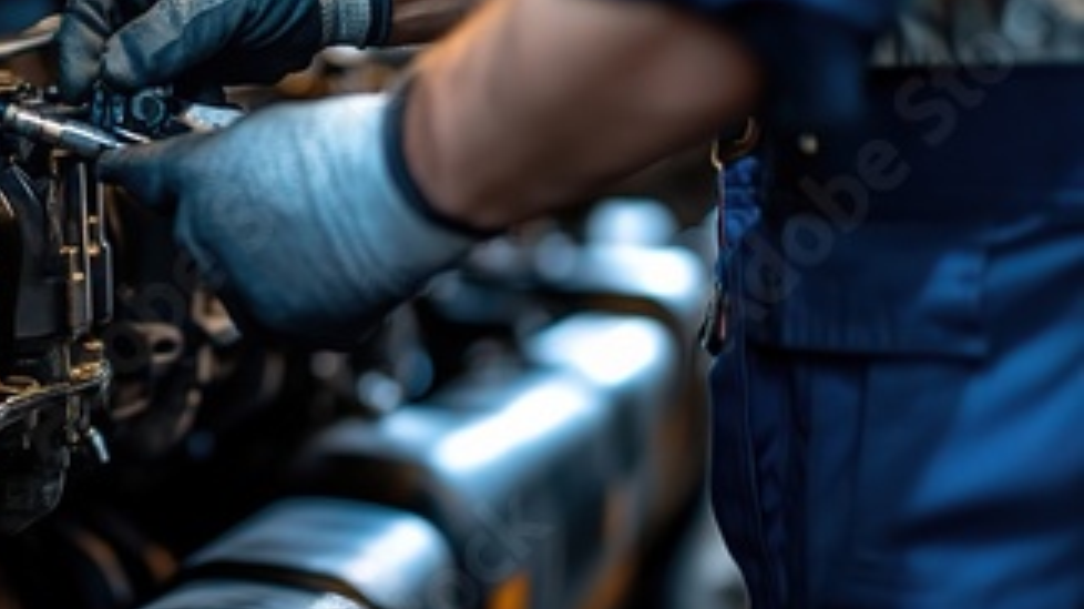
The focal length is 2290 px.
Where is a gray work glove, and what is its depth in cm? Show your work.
Pixel: (297, 217)
Opposite edges: (101, 158), (457, 261)
Size in the image = √((457 - 101)² + (261 - 158)²) = 371 px
True size ≈ 17.7 cm
Depth = focal length × true size / size in the image = 2290 × 17.7 / 371 = 109.3 cm
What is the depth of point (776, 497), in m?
1.172
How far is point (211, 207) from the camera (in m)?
1.109
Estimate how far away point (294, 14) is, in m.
1.313
